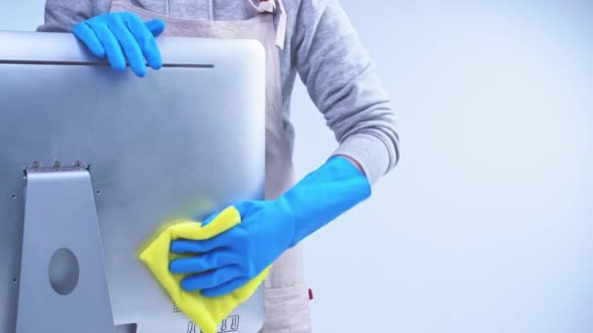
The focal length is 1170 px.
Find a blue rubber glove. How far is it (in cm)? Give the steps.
Pixel: (269, 229)
Edge pixels: (181, 283), (361, 172)
Apparent size = √((361 − 181)² + (283 − 172)²) = 211 px
Physical size ≈ 28.0 cm
Distance = focal length × physical size ÷ apparent size = 1170 × 28.0 ÷ 211 = 155.3 cm
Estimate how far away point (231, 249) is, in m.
1.51
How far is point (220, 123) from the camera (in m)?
1.49
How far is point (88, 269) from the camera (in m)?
1.38
